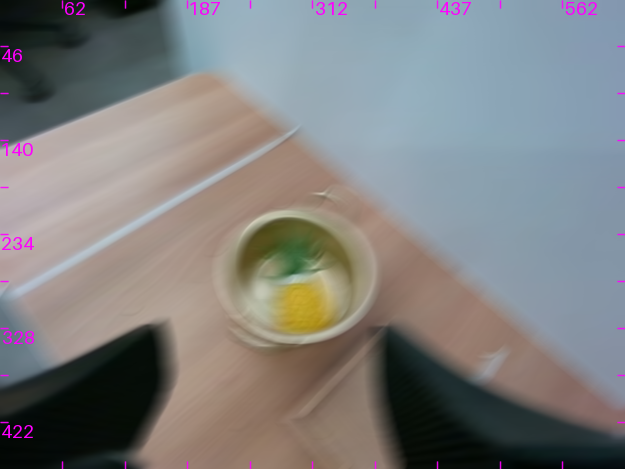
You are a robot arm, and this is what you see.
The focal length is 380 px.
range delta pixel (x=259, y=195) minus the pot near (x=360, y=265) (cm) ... 11.6
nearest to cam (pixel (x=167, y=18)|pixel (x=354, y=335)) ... pixel (x=354, y=335)
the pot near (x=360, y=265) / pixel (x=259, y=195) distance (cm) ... 20.1
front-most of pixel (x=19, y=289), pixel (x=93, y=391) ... pixel (x=93, y=391)
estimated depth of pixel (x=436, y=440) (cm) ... 7.2
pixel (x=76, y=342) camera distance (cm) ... 41.1
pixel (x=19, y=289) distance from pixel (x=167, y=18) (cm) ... 210.1
